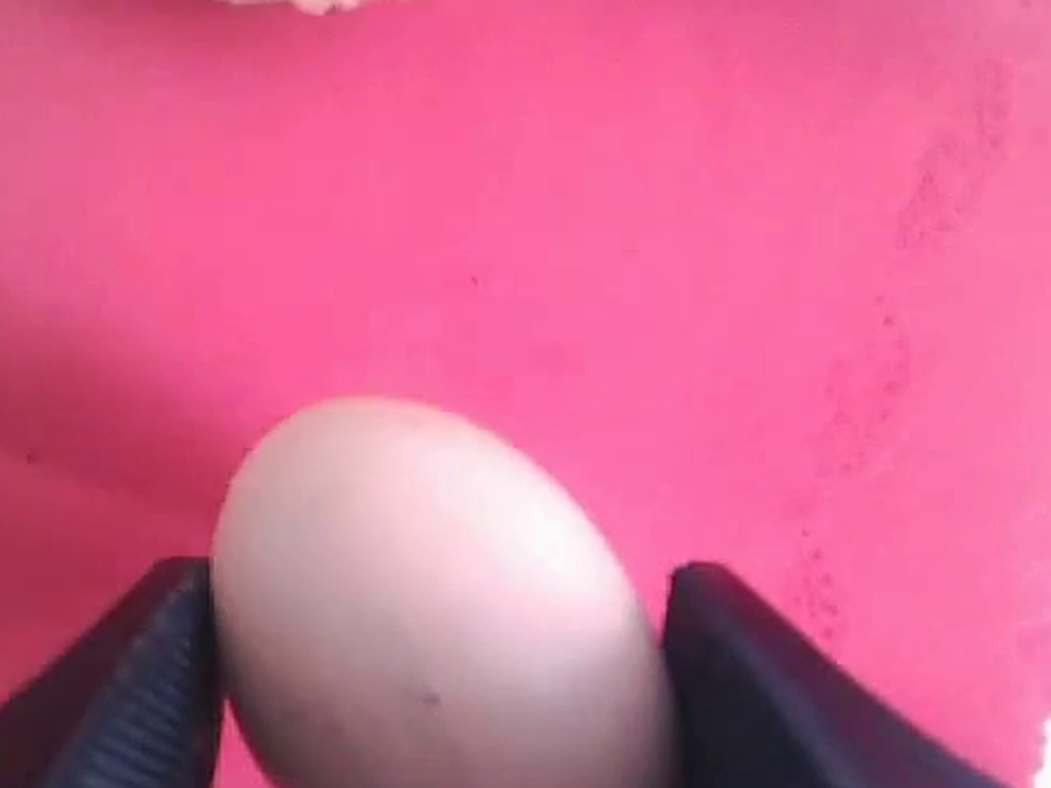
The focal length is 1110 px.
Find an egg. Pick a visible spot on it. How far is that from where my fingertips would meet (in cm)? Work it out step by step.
Where the fingertips would meet: at (450, 643), depth ≈ 12.0 cm
Egg: at (453, 703), depth ≈ 9.3 cm
Forward = object depth − fingertip depth = 9.3 − 12.0 = -2.7 cm
Right of the fingertips ≈ 0.0 cm
Down from the fingertips ≈ -0.3 cm
Total distance = √(forward² + right² + down²) = √((-2.7)² + 0.0² + (-0.3)²) = 2.7 cm
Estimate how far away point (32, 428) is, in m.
0.162
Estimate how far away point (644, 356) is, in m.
0.163
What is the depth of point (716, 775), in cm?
10.0
